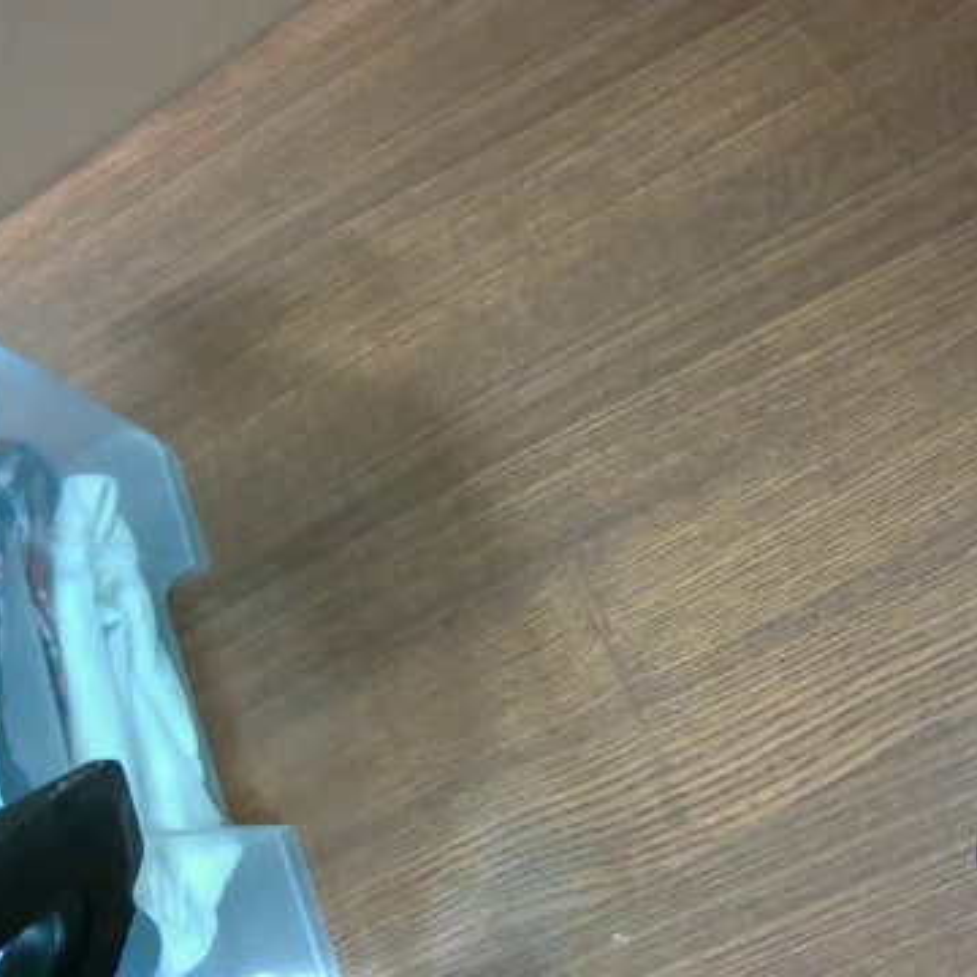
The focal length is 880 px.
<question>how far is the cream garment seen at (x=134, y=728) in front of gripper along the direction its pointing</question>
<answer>approx. 14.9 cm</answer>
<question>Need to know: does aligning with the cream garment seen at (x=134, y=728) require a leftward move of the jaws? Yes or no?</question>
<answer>yes</answer>
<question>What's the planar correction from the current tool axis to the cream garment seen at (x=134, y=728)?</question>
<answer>14.3 cm left, 11.5 cm down</answer>
